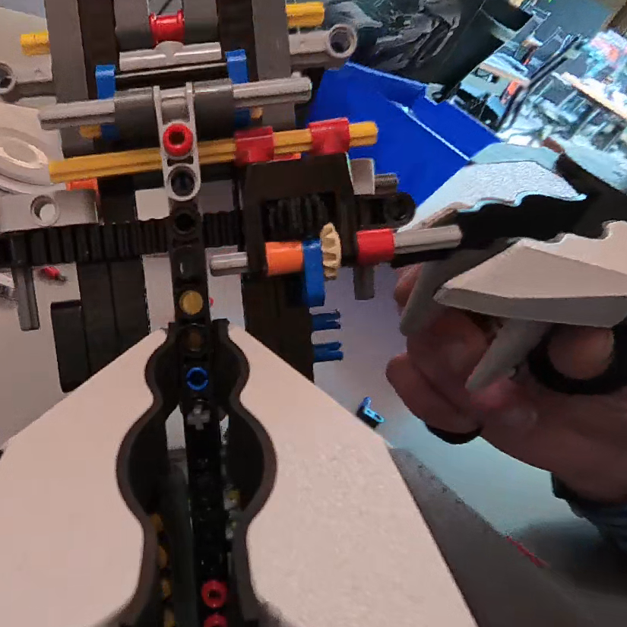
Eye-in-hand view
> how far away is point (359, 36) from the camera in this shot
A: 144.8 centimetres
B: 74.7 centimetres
B: 74.7 centimetres
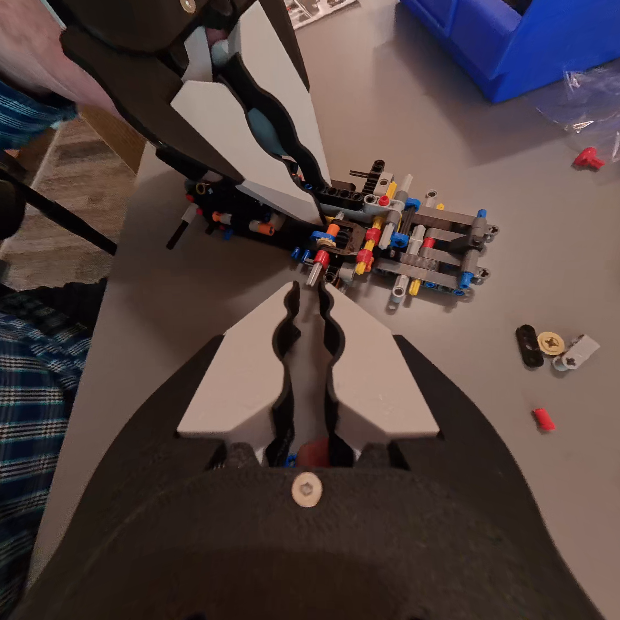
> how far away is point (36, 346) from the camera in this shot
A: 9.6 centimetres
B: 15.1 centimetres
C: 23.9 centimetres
C: 23.9 centimetres
